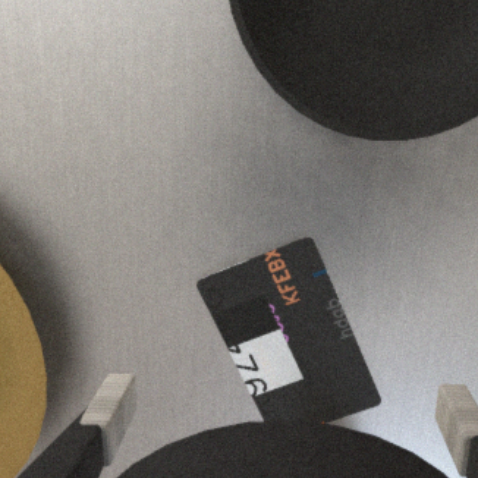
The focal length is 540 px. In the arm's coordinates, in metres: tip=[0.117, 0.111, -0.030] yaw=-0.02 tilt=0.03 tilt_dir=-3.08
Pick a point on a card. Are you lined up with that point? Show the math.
Card: pixel (291, 336)
Going straight down, the gripper lands at: (292, 312)
Gap right in the picture ≈ -0.001 m
Gap up in the picture ≈ -0.011 m
Picture right, in the arm's axes = (cos(yaw), sin(yaw)) = (cos(-0.02), sin(-0.02)) = (1.000, -0.020)
Picture up, in the arm's axes = (-sin(yaw), cos(yaw)) = (0.020, 1.000)
Move = gap right × picture right + gap up × picture up = -0.001 × (1.000, -0.020) + (-0.011) × (0.020, 1.000) = (-0.001, -0.011) m
New position = tip + move = (0.117, 0.111) + (-0.001, -0.011) = (0.116, 0.100) m
Length of the move = √((-0.001)² + (-0.011)²) = 0.011 m
Lined up (within 0.02 m)? 0.011 < 0.02, so yes
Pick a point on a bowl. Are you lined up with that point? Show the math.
Bowl: pixel (398, 3)
Going straight down, the gripper lands at: (292, 312)
Gap right in the picture ≈ 0.034 m
Gap up in the picture ≈ 0.123 m
Picture right, in the arm's axes = (cos(yaw), sin(yaw)) = (cos(-0.02), sin(-0.02)) = (1.000, -0.020)
Picture up, in the arm's axes = (-sin(yaw), cos(yaw)) = (0.020, 1.000)
Move = gap right × picture right + gap up × picture up = 0.034 × (1.000, -0.020) + 0.123 × (0.020, 1.000) = (0.036, 0.122) m
New position = tip + move = (0.117, 0.111) + (0.036, 0.122) = (0.153, 0.233) m
Length of the move = √(0.036² + 0.122²) = 0.127 m
Lined up (within 0.02 m)? 0.127 ≥ 0.02, so no
